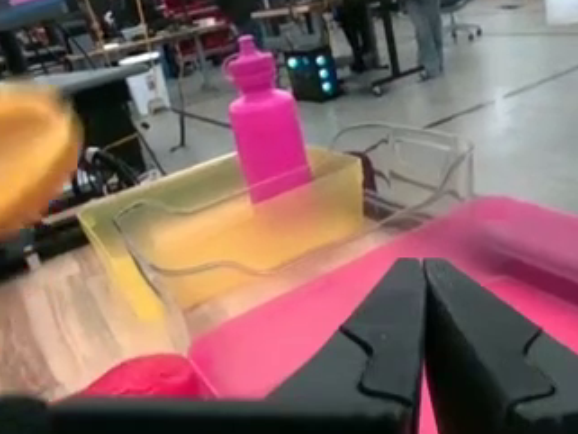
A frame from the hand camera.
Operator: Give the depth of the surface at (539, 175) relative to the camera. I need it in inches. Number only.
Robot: 107.7
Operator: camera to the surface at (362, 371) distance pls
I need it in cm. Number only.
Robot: 6.4
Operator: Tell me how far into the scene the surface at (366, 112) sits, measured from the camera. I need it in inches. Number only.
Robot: 180.2
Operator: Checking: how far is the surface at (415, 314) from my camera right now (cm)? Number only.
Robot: 7.9
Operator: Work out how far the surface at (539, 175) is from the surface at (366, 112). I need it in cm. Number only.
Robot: 203.9
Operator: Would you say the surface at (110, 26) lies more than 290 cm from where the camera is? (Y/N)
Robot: Y.
